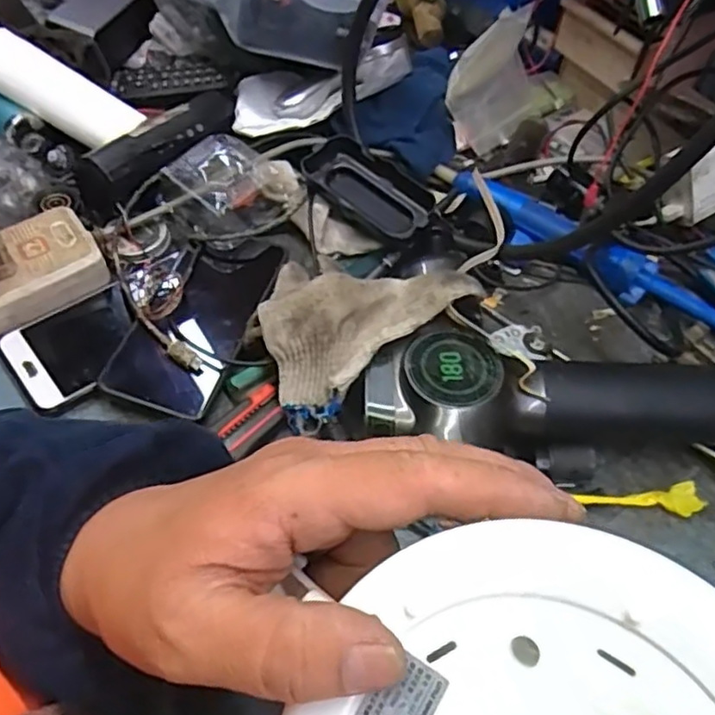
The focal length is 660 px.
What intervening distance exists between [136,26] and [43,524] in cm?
55.5

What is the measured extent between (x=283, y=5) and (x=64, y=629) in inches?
18.09

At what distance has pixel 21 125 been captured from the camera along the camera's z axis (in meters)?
0.552

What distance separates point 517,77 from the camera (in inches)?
25.69

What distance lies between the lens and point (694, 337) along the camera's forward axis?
502 mm

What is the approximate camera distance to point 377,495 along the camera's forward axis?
20.3cm

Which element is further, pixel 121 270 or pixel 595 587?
pixel 121 270

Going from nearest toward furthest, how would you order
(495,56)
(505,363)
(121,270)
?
1. (505,363)
2. (121,270)
3. (495,56)

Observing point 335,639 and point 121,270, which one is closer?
point 335,639

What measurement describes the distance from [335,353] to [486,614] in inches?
10.13

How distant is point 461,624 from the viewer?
0.185 metres

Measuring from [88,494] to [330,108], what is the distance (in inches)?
17.28

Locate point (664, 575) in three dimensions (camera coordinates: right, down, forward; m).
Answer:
(0.077, 0.055, 0.170)

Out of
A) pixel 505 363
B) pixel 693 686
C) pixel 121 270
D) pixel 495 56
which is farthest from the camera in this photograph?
pixel 495 56

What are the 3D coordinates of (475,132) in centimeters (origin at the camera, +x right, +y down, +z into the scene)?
(11.0, -21.1, 61.4)

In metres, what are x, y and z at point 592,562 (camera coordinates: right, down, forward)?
(0.062, 0.054, 0.178)

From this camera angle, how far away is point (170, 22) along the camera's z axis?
63.8 cm

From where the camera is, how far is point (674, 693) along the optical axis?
163 millimetres

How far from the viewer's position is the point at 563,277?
0.544 meters

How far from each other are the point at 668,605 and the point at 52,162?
58.4cm

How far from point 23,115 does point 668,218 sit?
21.24 inches

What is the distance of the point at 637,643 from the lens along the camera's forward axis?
6.61 inches
